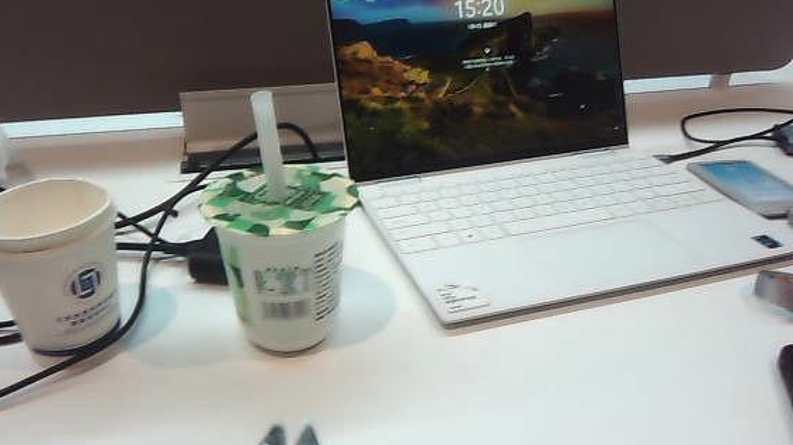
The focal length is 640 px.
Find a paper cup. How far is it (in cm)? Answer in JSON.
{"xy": [47, 261], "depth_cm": 34.2}
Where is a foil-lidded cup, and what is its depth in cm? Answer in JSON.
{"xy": [278, 264], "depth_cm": 34.5}
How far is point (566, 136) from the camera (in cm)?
63.7
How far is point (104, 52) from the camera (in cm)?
69.1
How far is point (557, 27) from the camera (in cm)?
62.7
